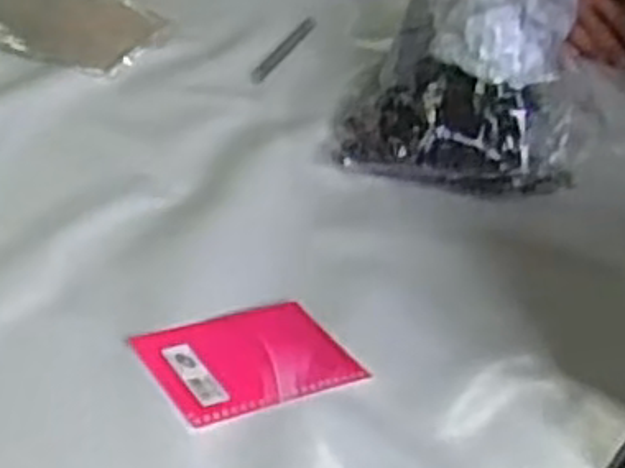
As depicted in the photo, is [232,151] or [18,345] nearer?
[18,345]

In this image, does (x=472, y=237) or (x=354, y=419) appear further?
(x=472, y=237)

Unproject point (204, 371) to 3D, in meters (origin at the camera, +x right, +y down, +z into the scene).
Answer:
(-0.065, 0.083, 0.612)

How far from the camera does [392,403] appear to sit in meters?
0.639

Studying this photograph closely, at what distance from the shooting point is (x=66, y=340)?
2.012 ft

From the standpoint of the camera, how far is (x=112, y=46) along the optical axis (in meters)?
0.990

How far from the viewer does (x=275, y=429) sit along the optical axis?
588 millimetres

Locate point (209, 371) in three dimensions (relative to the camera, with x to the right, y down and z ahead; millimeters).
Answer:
(-62, 83, 616)

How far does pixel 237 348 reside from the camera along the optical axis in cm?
64.5

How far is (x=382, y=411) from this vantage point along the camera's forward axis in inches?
24.83

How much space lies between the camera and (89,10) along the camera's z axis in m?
1.013

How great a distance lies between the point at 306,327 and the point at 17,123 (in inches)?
11.94

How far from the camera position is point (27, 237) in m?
0.690

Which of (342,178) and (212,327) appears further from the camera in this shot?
(342,178)

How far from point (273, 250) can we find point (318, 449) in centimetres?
18.2

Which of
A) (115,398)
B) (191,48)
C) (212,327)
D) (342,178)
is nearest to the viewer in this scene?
(115,398)

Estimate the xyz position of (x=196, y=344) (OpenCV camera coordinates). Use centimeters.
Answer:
(-7.2, 6.9, 63.6)

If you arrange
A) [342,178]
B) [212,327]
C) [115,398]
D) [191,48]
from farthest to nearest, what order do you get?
[191,48] → [342,178] → [212,327] → [115,398]

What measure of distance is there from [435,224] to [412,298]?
118 millimetres

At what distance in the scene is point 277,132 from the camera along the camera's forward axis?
2.936 ft

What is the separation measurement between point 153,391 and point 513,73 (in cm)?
42.7

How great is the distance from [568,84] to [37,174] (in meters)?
0.418

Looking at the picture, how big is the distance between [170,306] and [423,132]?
284 mm
